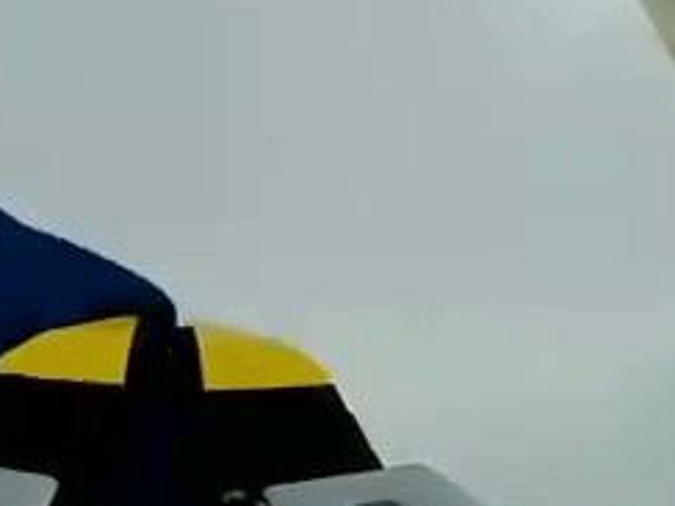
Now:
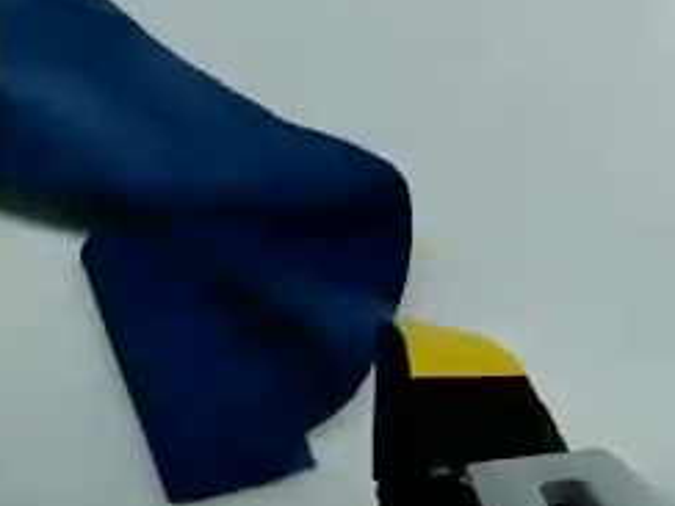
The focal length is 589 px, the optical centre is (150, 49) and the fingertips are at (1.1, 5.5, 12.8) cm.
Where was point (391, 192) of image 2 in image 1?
[150, 322]
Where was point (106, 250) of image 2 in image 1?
out of view
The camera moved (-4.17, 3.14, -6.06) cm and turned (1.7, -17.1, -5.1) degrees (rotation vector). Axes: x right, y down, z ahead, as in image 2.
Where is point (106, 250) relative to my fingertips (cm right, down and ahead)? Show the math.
Match in image 1: out of view, so can't triangulate
Depth ≈ 19.8 cm
Right of the camera ≈ -1.5 cm
Down from the camera ≈ 7.1 cm
From the fingertips = (right, down, depth) − fingertips = (-1.5, 7.1, 19.8) − (1.1, 5.5, 12.8) = (-2.6, 1.6, 7.0) cm
Would the fingertips close on that exact spot? no
